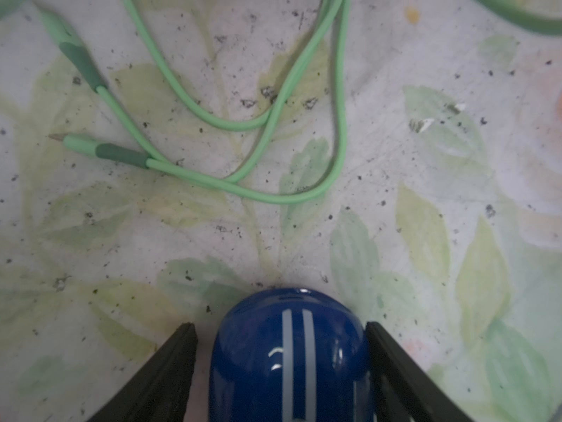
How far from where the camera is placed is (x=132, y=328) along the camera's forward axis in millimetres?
97

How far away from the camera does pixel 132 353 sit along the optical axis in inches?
3.78

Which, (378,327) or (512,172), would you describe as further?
(512,172)

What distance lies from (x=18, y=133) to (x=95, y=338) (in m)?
0.09

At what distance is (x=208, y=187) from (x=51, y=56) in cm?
8.5

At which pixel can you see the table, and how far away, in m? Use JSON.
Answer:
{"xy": [286, 120], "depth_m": 0.105}

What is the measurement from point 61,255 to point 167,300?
0.05 m

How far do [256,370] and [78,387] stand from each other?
76 millimetres

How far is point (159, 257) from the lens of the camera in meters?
0.10

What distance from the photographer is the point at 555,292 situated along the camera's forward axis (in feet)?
0.36

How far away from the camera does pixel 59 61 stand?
0.10m

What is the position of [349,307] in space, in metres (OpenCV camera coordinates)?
(0.030, 0.039, 0.103)

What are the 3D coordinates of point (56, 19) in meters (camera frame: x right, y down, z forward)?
(-0.097, -0.078, 0.101)

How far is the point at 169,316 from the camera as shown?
0.320ft

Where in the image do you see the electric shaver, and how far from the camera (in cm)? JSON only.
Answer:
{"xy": [288, 357], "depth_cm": 7.6}

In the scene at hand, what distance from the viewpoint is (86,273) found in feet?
0.32

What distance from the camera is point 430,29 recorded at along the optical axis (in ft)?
0.37

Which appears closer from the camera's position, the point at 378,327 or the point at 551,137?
the point at 378,327
